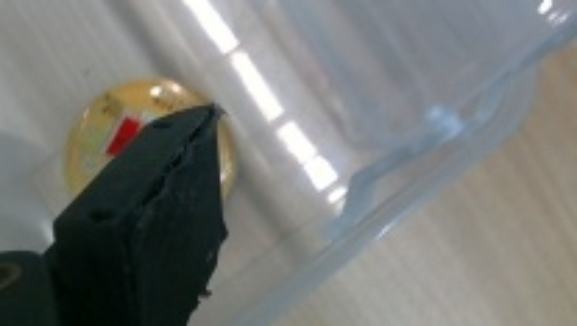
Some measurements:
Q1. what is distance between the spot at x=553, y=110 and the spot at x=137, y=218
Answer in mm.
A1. approximately 284 millimetres

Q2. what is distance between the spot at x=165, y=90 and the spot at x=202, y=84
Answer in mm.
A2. approximately 30 millimetres

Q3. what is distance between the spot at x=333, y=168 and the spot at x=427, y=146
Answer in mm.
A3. approximately 50 millimetres

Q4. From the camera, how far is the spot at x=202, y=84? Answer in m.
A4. approximately 0.290 metres

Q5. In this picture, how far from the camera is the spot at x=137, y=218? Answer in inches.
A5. approximately 2.9 inches

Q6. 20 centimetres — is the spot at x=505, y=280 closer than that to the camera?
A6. no

